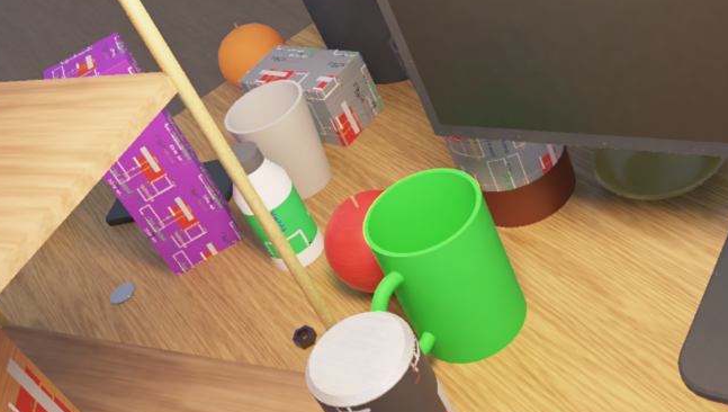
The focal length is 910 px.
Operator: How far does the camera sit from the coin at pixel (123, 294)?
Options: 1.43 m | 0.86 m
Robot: 0.86 m
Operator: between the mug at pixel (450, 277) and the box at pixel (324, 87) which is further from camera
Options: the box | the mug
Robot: the box
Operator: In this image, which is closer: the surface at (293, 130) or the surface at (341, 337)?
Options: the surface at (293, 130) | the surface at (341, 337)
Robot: the surface at (341, 337)
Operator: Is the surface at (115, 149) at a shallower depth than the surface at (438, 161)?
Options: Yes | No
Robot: Yes
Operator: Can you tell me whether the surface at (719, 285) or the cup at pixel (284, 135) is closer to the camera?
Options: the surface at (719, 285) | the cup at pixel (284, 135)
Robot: the surface at (719, 285)
